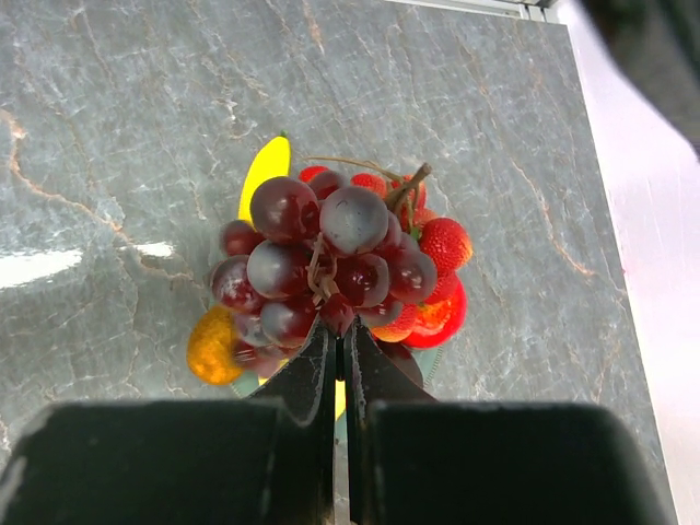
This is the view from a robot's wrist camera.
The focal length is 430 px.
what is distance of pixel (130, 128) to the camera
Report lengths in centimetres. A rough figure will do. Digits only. 35
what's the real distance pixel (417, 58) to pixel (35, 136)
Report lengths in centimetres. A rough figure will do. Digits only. 38
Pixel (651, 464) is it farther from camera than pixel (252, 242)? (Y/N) Y
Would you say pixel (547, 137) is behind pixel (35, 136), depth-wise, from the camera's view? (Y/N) Y
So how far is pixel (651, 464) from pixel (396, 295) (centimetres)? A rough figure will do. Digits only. 57
